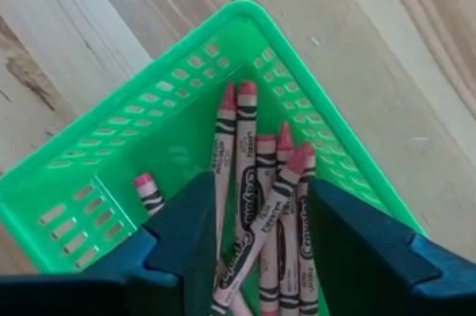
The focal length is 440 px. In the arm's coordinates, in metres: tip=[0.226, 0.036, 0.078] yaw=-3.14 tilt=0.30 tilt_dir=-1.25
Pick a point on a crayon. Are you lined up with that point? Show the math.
Crayon: pixel (267, 141)
Spot straight below the gripper: (274, 148)
Gap right in the picture ~ -0.004 m
Gap up in the picture ~ 0.003 m
Picture right, in the arm's axes = (cos(yaw), sin(yaw)) = (cos(-3.14), sin(-3.14)) = (-1.000, -0.002)
Picture up, in the arm's axes = (-sin(yaw), cos(yaw)) = (0.002, -1.000)
Move = gap right * picture right + gap up * picture up = -0.004 * (-1.000, -0.002) + 0.003 * (0.002, -1.000) = (0.004, -0.003) m
Target = tip + move = (0.226, 0.036) + (0.004, -0.003) = (0.230, 0.033) m
Length of the move = sqrt(0.004**2 + (-0.003)**2) = 0.005 m
Lined up (within 0.02 m)? 0.005 < 0.02, so yes
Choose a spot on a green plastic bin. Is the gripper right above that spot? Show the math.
Green plastic bin: pixel (65, 200)
Spot straight below the gripper: (274, 148)
Gap right in the picture ~ -0.084 m
Gap up in the picture ~ -0.020 m
Picture right, in the arm's axes = (cos(yaw), sin(yaw)) = (cos(-3.14), sin(-3.14)) = (-1.000, -0.002)
Picture up, in the arm's axes = (-sin(yaw), cos(yaw)) = (0.002, -1.000)
Move = gap right * picture right + gap up * picture up = -0.084 * (-1.000, -0.002) + (-0.020) * (0.002, -1.000) = (0.084, 0.020) m
Target = tip + move = (0.226, 0.036) + (0.084, 0.020) = (0.310, 0.056) m
Length of the move = sqrt(0.084**2 + 0.020**2) = 0.086 m
Lined up (within 0.02 m)? 0.086 >= 0.02, so no
